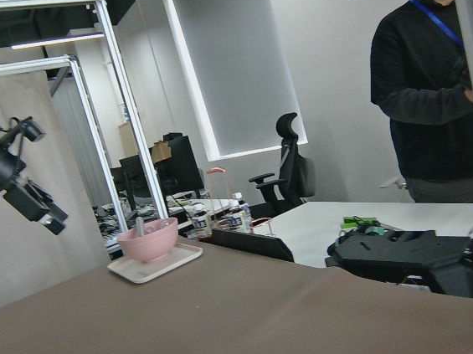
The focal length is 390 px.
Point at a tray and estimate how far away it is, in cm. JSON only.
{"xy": [137, 271], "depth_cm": 115.2}
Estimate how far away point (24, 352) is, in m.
0.822
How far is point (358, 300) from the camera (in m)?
0.641
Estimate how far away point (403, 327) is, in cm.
53.6
